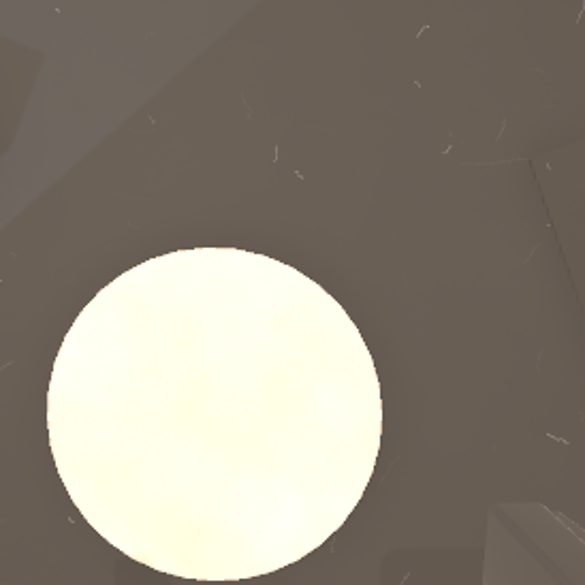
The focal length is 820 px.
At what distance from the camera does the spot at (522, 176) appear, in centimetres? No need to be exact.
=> 22 cm
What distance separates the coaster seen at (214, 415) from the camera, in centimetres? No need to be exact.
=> 21 cm
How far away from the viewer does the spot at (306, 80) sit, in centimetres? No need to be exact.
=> 22 cm
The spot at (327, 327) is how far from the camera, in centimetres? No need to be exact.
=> 22 cm
